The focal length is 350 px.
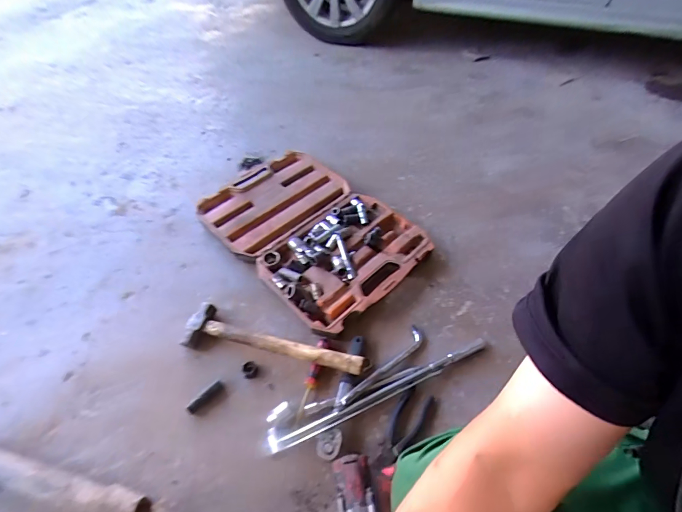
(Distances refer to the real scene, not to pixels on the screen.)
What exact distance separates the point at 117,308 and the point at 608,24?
6.713 feet

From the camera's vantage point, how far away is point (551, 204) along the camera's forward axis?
106.0 cm

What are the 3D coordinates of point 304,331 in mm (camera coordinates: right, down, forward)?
(-82, 170, 801)

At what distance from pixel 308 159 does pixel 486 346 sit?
2.394 ft

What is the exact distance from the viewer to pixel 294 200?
1013mm

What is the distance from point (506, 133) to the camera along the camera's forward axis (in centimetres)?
130.9

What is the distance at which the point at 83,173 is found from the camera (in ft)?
3.67

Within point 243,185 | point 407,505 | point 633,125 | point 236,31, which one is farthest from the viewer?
point 236,31

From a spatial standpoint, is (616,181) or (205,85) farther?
(205,85)

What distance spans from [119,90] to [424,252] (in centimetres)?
135.4

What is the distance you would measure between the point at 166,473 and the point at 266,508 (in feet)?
0.62

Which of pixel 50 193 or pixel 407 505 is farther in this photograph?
pixel 50 193

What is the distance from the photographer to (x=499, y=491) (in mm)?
283

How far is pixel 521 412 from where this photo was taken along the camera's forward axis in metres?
0.27

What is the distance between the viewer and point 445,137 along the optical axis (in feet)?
4.12

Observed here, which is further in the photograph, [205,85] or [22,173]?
[205,85]

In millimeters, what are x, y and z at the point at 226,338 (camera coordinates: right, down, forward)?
(-246, 178, 763)

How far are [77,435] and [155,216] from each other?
0.56m

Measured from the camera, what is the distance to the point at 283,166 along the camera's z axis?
3.604 ft

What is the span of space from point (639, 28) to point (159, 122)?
6.369 ft

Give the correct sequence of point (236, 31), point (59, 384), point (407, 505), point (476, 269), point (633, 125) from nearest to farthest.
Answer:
point (407, 505) → point (59, 384) → point (476, 269) → point (633, 125) → point (236, 31)

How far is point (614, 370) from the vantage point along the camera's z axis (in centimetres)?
21.9

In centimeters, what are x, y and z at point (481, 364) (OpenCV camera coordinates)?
(29.8, 22.8, 75.0)
